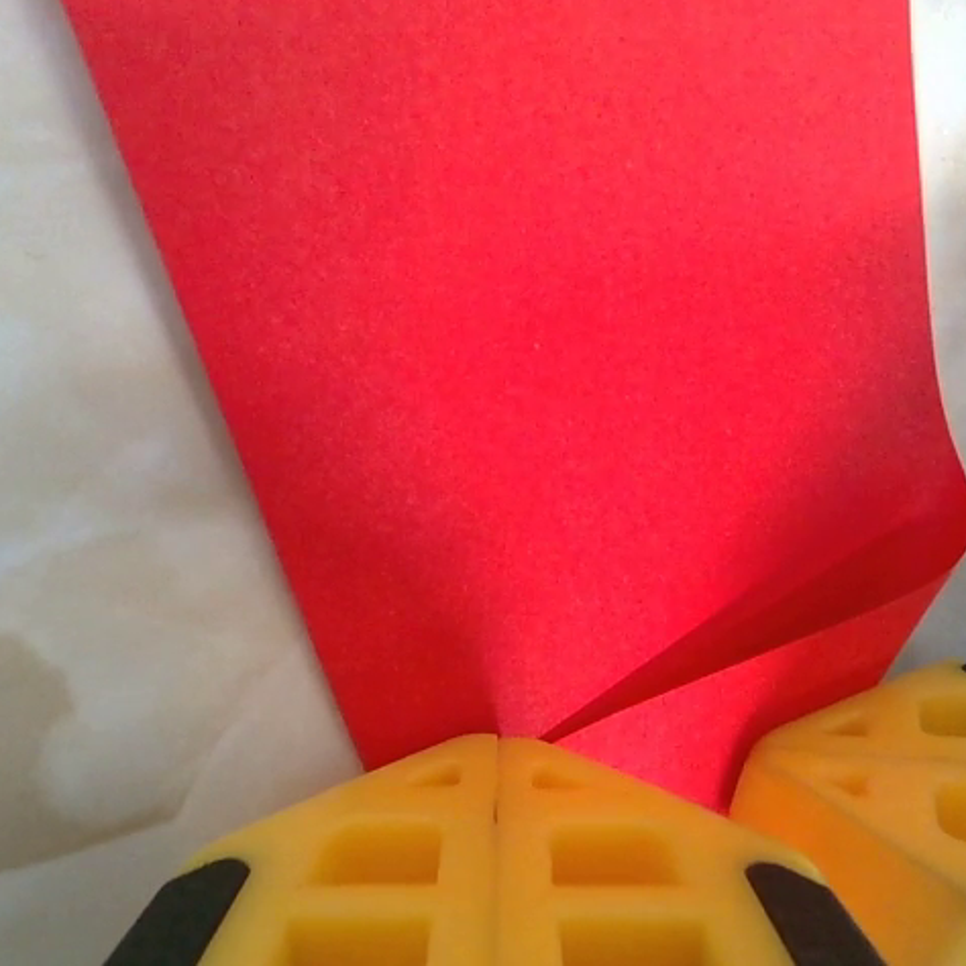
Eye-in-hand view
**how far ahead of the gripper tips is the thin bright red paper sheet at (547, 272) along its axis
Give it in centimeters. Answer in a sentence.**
For the fingertips to be even with the thin bright red paper sheet at (547, 272), the arm must advance 1.6 centimeters.

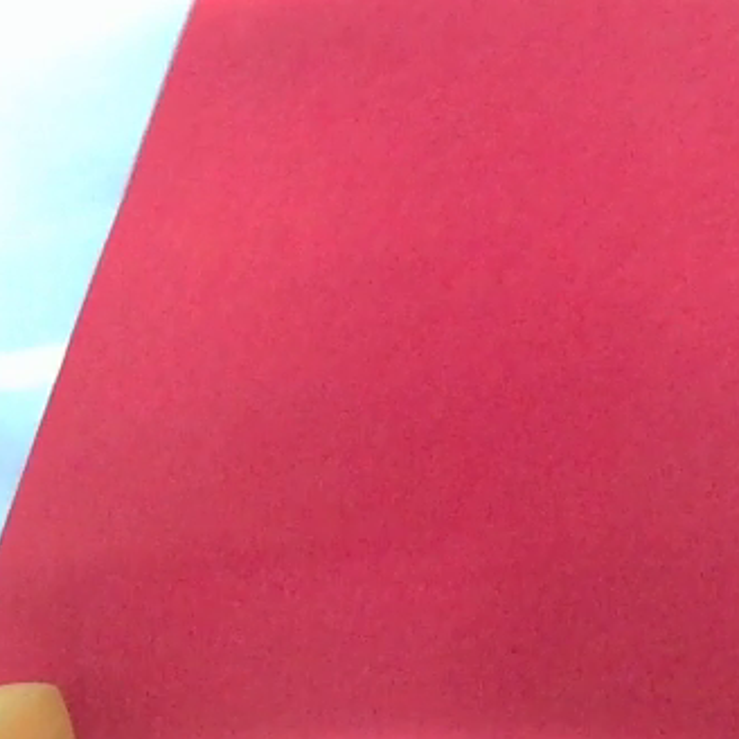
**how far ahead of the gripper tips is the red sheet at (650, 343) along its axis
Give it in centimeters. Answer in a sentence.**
For the fingertips to be even with the red sheet at (650, 343), the arm must advance 1.2 centimeters.

